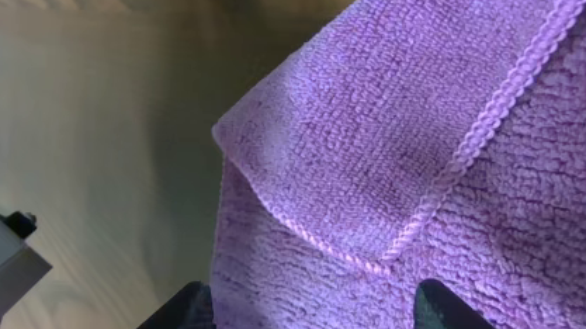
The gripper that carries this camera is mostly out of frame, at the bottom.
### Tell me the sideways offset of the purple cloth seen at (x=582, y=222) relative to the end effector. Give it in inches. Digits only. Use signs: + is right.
2.4

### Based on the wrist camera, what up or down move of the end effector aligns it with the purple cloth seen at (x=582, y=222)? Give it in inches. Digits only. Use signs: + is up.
0.6

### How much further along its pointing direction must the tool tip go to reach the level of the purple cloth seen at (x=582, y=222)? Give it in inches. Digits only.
0.5

